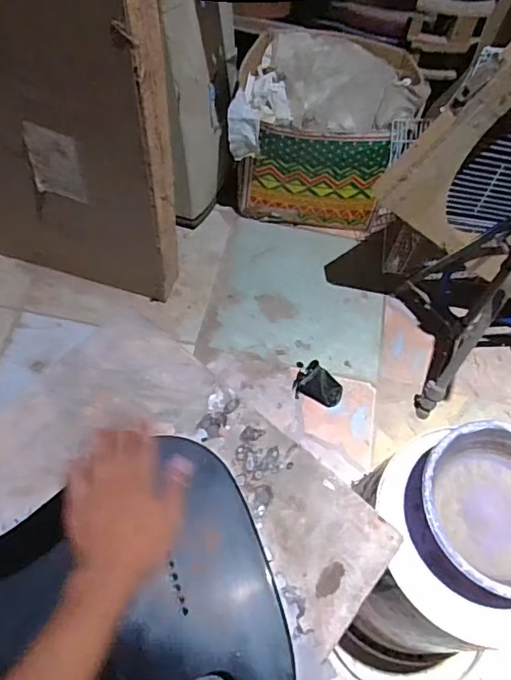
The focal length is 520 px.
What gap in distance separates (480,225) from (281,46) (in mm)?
614

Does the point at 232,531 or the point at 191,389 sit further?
the point at 191,389

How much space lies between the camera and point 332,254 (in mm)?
1297

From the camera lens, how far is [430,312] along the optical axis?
116.5 cm

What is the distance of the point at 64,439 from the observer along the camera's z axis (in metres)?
0.601

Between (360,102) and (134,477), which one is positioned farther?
(360,102)

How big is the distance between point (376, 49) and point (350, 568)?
3.878 feet

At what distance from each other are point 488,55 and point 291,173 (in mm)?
449

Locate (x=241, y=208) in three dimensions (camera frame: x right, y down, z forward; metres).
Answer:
(-0.036, -0.327, 1.296)

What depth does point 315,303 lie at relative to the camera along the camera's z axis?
1211mm

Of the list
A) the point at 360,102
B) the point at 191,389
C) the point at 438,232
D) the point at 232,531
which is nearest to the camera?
the point at 232,531

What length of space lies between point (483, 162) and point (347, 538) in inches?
30.51

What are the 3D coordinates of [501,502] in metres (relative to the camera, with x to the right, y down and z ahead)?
(0.318, 0.210, 0.672)

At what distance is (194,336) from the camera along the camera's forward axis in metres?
1.131

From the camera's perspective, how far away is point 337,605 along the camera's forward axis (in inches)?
21.13

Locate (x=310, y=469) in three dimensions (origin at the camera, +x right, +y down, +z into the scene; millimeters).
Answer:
(64, 151, 606)

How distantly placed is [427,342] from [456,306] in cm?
14.4

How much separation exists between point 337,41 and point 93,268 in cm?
76.1

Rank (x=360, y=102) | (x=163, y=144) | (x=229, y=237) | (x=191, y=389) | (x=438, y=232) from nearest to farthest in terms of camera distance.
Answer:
(x=191, y=389) < (x=163, y=144) < (x=438, y=232) < (x=360, y=102) < (x=229, y=237)

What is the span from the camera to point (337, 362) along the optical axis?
114.6cm

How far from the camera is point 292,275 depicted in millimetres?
1250

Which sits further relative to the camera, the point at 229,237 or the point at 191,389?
the point at 229,237

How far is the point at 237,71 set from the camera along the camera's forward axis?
1150 mm
